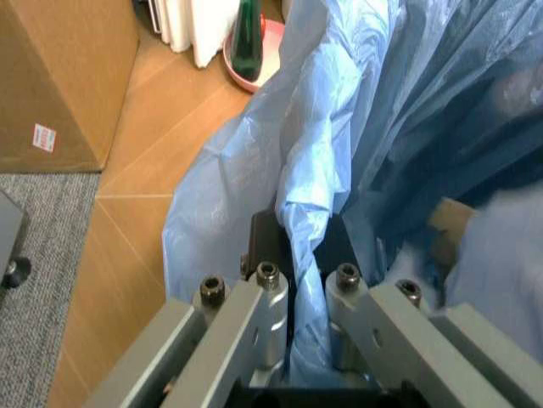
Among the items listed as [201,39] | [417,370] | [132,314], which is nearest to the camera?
[417,370]

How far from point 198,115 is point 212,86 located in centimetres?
7.7

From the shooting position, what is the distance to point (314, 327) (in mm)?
96

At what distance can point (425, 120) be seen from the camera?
0.18m

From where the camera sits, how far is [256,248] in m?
0.11

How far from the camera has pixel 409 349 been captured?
0.07 metres

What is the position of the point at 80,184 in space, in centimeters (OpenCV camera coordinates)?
(-35.2, -2.7, 50.8)

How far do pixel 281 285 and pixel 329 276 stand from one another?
0.02 metres

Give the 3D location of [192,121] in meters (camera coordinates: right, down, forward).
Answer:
(-0.167, -0.134, 0.598)

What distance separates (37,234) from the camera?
1.525 feet

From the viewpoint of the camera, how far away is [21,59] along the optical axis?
357 millimetres

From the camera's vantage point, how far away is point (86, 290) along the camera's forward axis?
0.43 m

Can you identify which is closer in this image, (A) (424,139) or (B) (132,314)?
(A) (424,139)

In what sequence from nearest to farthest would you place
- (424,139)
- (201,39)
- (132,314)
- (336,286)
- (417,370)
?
(417,370)
(336,286)
(424,139)
(132,314)
(201,39)

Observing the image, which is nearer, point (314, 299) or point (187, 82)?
point (314, 299)

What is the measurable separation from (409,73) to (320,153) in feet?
0.31

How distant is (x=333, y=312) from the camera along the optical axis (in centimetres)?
9.3

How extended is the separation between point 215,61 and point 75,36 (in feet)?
1.03

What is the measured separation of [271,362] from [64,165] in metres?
0.55

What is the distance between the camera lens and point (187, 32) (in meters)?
0.64

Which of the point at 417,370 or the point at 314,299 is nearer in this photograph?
the point at 417,370

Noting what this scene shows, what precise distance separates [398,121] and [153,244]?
424 mm

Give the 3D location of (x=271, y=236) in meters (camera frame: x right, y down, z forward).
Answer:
(0.001, 0.010, 0.112)
